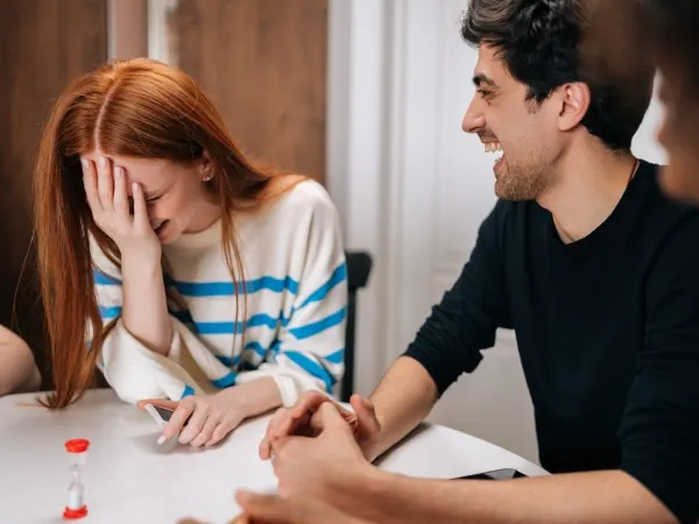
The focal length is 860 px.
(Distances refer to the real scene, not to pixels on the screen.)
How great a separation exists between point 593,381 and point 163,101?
0.79 meters

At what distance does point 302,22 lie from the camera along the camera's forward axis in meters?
2.37

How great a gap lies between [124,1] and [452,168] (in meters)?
0.99

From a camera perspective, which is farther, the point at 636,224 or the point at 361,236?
the point at 361,236

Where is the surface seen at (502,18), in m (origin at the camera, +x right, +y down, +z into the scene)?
(0.22, -0.36, 1.26)

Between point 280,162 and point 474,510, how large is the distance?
1.62 m

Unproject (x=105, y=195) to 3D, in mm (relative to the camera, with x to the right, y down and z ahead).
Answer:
(-394, -108, 1403)

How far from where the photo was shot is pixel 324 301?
5.11 feet

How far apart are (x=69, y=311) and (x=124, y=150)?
28 centimetres

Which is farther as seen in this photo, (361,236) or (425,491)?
(361,236)

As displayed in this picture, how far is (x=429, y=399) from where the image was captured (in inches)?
53.7

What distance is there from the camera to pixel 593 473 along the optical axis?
0.99 m

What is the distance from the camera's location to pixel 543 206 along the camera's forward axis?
1.30m

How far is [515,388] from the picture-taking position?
2.53 m

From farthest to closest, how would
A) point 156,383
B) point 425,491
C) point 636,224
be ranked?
point 156,383 > point 636,224 > point 425,491

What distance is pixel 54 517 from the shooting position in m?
1.04

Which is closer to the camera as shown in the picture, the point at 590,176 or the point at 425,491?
the point at 425,491

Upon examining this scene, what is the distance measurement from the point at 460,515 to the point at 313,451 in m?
0.21

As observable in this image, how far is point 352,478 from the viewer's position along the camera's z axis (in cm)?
102

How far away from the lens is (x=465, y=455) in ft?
4.09

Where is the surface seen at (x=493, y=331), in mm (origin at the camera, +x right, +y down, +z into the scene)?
(249, 120, 1479)

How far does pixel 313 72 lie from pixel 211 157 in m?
1.00

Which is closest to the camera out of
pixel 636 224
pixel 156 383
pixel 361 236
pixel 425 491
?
pixel 425 491
